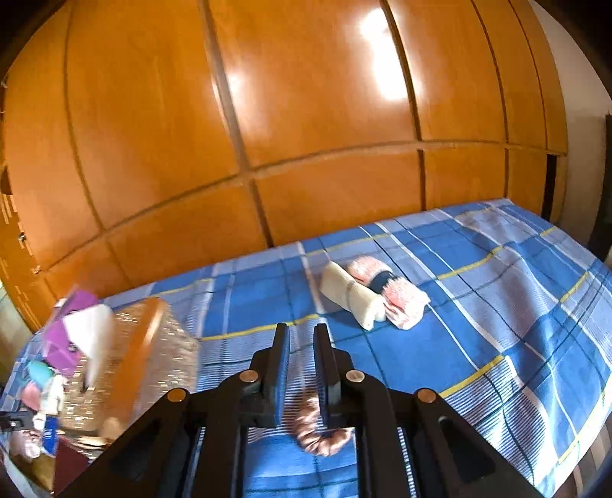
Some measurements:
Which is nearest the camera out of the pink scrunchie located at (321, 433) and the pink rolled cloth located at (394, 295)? pink scrunchie
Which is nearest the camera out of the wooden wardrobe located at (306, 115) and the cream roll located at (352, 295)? cream roll
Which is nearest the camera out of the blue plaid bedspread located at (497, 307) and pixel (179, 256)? blue plaid bedspread located at (497, 307)
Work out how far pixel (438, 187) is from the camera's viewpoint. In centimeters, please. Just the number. 49.1
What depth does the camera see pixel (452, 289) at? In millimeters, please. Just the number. 278
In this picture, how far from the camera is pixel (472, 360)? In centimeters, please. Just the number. 18.3
